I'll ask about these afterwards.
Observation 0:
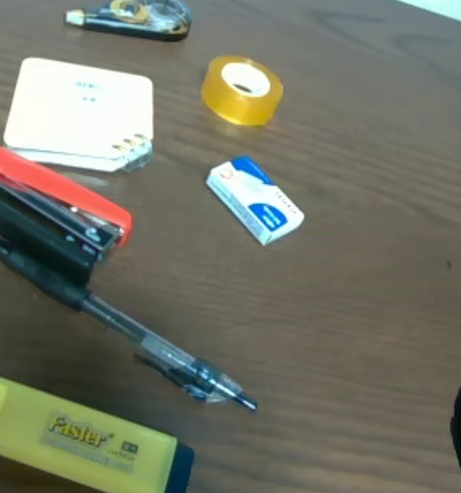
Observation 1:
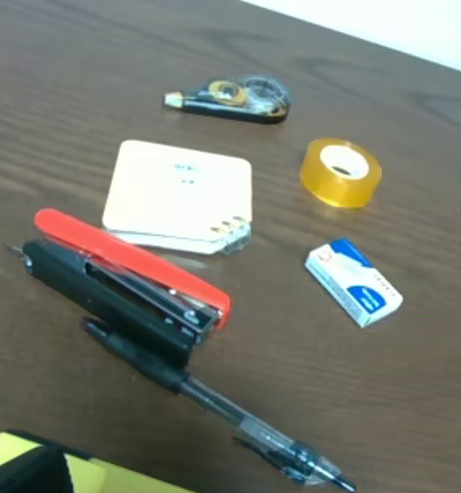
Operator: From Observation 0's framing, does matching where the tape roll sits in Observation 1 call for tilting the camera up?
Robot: yes
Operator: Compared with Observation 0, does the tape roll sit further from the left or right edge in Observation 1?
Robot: left
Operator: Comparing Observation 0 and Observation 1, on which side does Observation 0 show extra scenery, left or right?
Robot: right
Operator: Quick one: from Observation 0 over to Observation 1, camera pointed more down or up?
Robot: up
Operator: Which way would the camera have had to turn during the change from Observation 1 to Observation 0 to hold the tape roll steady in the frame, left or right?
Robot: left
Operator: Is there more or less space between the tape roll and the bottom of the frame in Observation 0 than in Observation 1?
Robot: more
